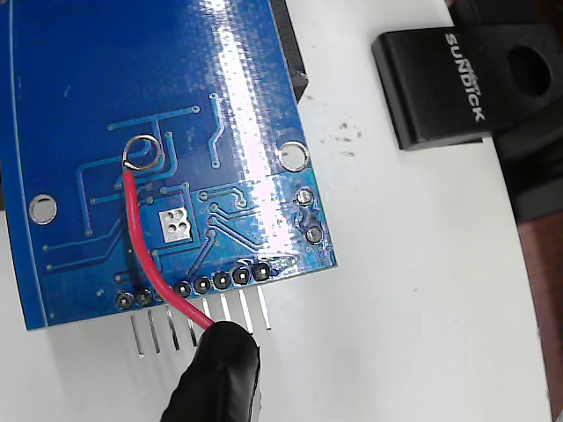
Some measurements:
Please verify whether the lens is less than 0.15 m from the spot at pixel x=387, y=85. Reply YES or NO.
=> NO
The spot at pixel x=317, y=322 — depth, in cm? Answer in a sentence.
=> The spot at pixel x=317, y=322 is at a depth of 23.0 cm.
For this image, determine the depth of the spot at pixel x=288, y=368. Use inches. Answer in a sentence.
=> The spot at pixel x=288, y=368 has a depth from the camera of 8.9 in.
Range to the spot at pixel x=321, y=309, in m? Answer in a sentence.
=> Seen from the camera, the spot at pixel x=321, y=309 lies at a depth of 0.232 m.
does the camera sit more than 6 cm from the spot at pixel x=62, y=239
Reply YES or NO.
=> YES
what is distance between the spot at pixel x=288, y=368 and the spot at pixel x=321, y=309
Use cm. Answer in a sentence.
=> The 3D distance between the spot at pixel x=288, y=368 and the spot at pixel x=321, y=309 comes to 2.7 cm.
